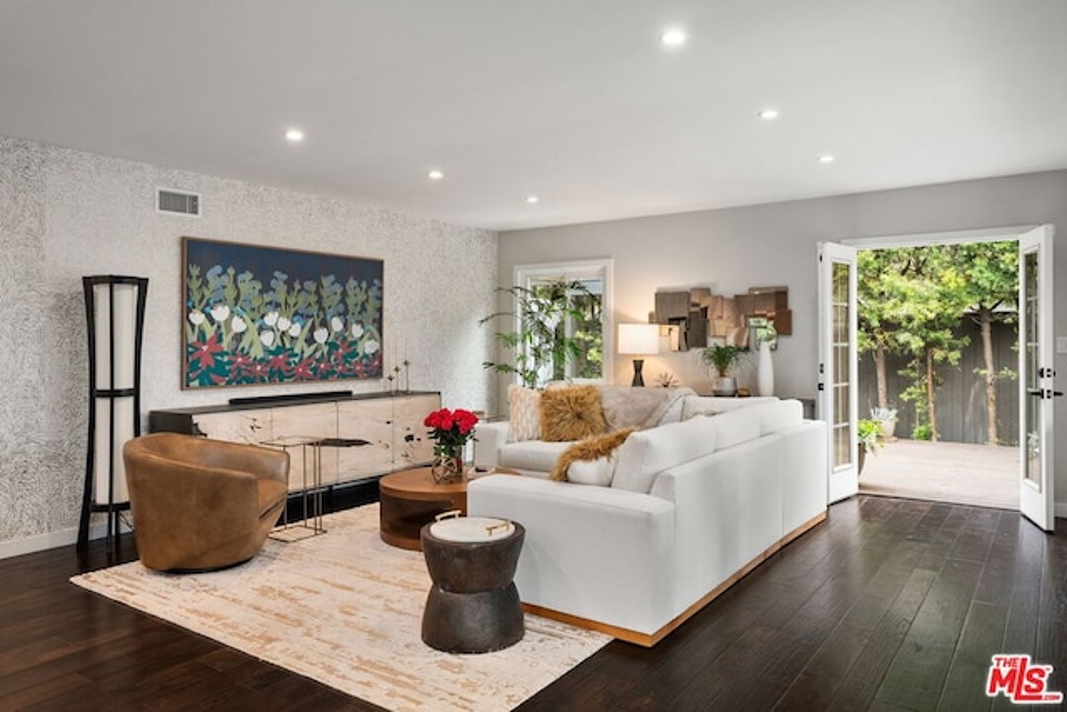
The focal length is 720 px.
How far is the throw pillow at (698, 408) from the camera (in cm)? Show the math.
Edges: (682, 419), (719, 412)
Physical size ~ 28.6 cm
Apparent size = sqrt((719 - 682)**2 + (419 - 412)**2) = 38 px
Depth = focal length * physical size / apparent size = 720 * 28.6 / 38 = 541.9 cm
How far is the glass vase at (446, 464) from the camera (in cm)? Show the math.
Edges: (453, 446), (453, 483)
Physical size ~ 23.3 cm
Apparent size = 483 - 446 = 37 px
Depth = focal length * physical size / apparent size = 720 * 23.3 / 37 = 453.4 cm
